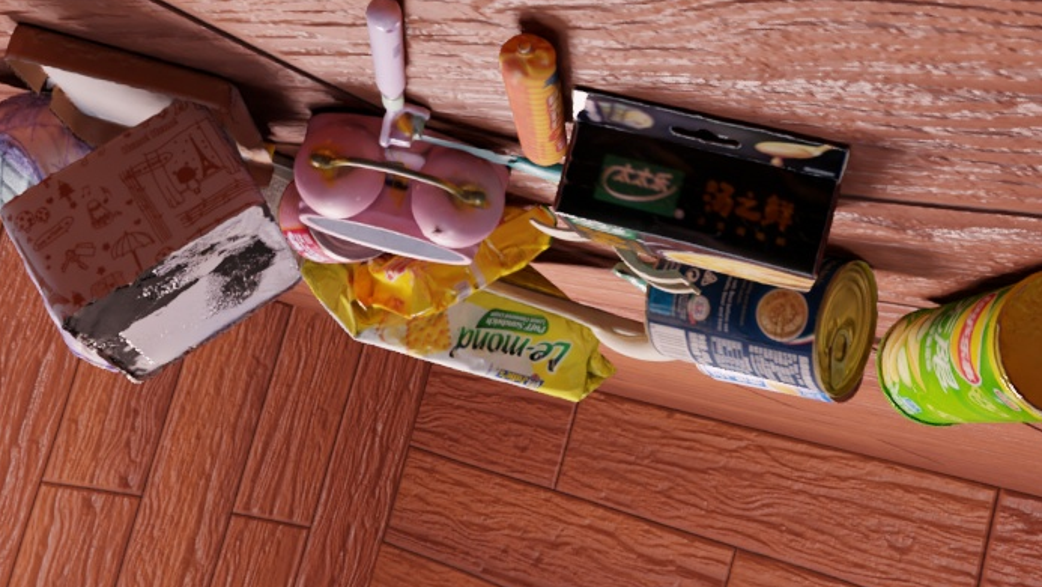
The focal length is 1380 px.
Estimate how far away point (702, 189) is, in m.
0.574
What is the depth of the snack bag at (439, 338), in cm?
105.9
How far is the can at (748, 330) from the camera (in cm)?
77.9
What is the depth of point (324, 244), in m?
0.875
